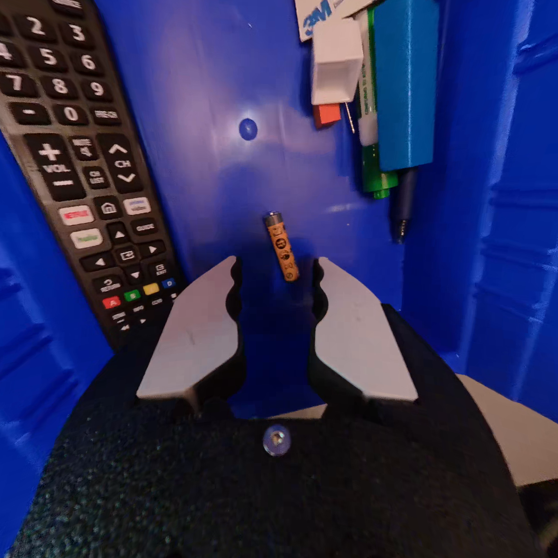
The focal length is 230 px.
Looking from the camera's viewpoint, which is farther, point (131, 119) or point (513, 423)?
point (513, 423)

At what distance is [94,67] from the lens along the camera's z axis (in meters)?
0.094

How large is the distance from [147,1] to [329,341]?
0.158 m

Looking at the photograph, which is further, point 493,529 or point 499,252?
point 499,252

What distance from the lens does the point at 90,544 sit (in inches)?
1.45

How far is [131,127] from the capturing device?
0.106 meters

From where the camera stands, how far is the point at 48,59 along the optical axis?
8.6cm

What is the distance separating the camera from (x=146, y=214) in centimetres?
11.7

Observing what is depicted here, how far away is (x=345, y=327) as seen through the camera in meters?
0.081

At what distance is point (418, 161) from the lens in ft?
0.355

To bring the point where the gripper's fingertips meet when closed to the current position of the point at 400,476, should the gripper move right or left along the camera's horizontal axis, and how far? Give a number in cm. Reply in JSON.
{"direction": "right", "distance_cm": 2.3}

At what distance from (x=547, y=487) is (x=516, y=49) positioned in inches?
20.33

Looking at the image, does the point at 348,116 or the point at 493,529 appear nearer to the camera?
the point at 493,529

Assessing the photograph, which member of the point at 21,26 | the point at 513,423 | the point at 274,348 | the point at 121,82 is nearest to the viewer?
the point at 21,26

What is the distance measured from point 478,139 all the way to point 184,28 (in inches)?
5.46

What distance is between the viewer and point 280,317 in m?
0.164

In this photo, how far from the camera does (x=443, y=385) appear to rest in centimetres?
6.3

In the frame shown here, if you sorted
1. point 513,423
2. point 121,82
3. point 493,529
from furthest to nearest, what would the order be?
point 513,423 > point 121,82 > point 493,529

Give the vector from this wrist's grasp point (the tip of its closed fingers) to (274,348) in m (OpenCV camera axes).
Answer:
(-0.003, 0.058, 0.018)

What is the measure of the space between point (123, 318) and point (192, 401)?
82mm

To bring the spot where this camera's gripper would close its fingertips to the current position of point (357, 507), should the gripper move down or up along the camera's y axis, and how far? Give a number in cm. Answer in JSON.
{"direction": "down", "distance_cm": 5.0}

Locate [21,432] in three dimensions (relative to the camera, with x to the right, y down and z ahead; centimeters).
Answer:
(-9.0, 5.4, 8.2)

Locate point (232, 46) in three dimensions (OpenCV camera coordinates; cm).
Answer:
(-2.2, -10.9, 11.0)

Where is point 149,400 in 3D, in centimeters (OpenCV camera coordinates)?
(-3.3, 3.1, 6.0)

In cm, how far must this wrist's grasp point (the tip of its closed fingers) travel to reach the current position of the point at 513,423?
32.5

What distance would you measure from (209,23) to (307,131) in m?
0.062

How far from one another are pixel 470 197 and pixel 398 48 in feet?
0.232
